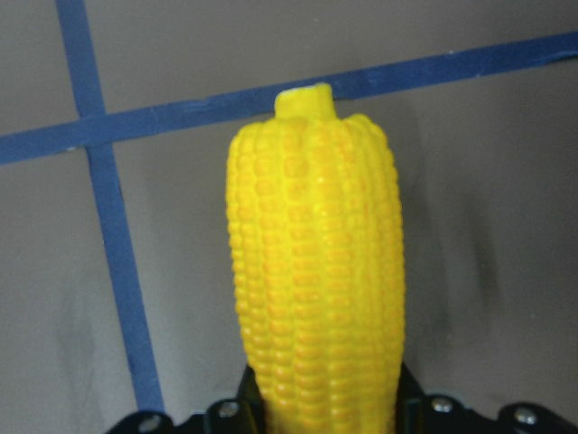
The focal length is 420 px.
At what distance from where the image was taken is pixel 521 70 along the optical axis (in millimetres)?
148

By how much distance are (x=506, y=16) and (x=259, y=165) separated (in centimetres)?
10.7

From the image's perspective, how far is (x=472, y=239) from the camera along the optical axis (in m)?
0.153

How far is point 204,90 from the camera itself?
0.149 m

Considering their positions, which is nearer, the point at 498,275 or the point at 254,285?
the point at 254,285

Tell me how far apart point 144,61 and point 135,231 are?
60 millimetres

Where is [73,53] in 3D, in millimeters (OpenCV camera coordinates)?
(-77, -58, 148)

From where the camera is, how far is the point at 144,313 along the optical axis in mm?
155

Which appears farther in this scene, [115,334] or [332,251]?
[115,334]

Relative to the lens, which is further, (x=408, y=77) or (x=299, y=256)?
(x=408, y=77)

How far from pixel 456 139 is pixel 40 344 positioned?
0.170 m

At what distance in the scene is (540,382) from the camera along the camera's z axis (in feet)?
0.516

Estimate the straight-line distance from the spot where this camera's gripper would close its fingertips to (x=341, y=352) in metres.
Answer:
0.054

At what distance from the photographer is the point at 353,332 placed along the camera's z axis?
11.1cm

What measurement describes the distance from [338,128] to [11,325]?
0.457ft

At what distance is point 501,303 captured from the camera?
15.5 cm

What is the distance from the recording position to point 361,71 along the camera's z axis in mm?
148

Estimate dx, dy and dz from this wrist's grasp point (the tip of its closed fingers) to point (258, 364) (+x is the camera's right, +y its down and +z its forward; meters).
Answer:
(-0.021, -0.016, -0.041)

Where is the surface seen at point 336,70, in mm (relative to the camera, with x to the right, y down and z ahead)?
(16, -52, 148)

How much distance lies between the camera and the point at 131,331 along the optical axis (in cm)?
15.5

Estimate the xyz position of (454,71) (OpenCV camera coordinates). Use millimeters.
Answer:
(58, -52, 148)

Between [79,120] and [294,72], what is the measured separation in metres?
0.078

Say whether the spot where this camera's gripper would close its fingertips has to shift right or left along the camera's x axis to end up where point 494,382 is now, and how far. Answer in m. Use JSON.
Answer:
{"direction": "right", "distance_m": 0.065}

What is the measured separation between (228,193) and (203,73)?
0.053 meters
